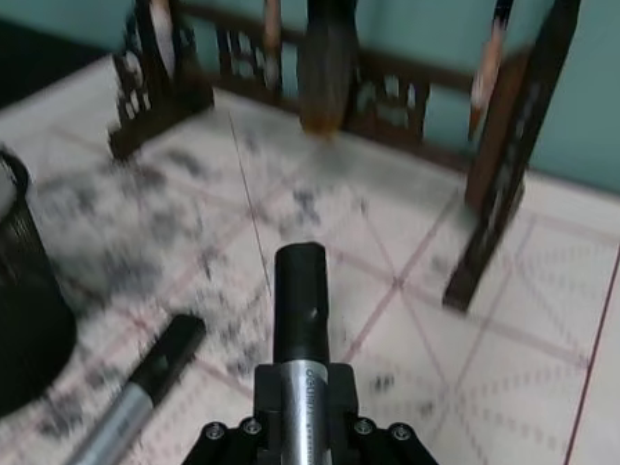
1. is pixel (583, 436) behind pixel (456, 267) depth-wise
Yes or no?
No.
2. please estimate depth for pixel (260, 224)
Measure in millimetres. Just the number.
282
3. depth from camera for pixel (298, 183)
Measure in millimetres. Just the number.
304
